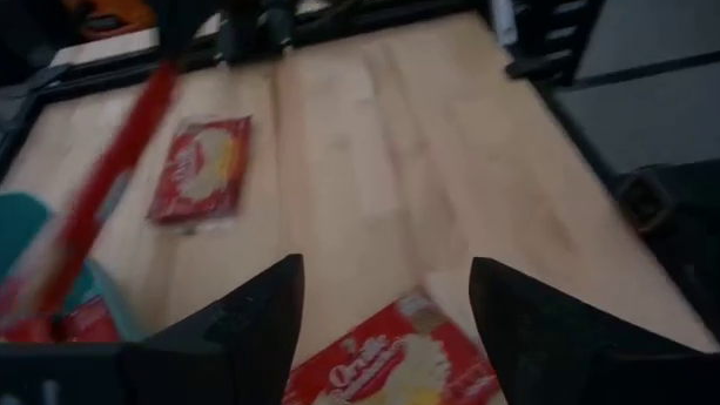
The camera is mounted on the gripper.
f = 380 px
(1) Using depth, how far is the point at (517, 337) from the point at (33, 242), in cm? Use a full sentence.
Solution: Measured point to point, the point at (517, 337) and the point at (33, 242) are 42.5 centimetres apart.
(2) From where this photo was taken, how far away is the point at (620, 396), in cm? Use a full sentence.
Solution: The camera sees the point at (620, 396) at a depth of 5.4 centimetres.
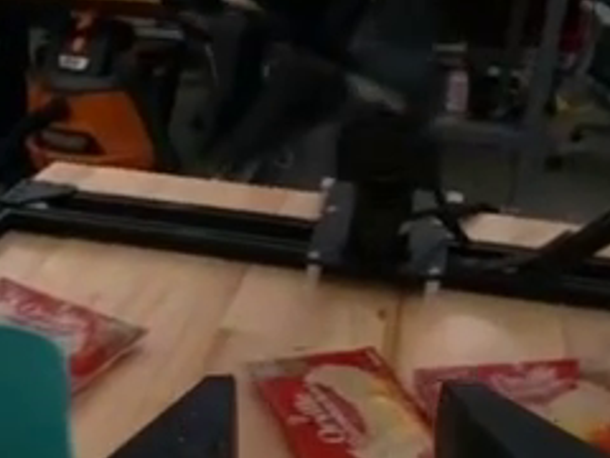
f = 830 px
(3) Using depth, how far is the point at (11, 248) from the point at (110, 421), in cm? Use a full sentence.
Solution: Measured point to point, the point at (11, 248) and the point at (110, 421) are 28.4 centimetres apart.
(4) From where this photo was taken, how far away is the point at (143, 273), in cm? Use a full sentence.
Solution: The camera sees the point at (143, 273) at a depth of 74.2 centimetres.
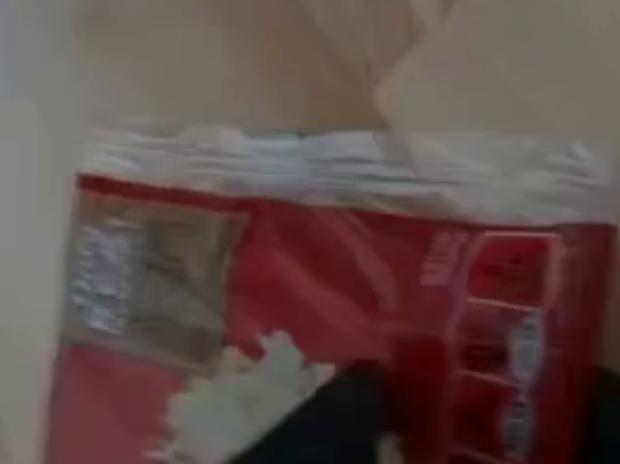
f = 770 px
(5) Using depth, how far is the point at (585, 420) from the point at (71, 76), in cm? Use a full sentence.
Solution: Measured point to point, the point at (585, 420) and the point at (71, 76) are 13.3 centimetres apart.
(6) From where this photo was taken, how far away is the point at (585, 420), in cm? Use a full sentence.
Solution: The camera sees the point at (585, 420) at a depth of 8.8 centimetres.
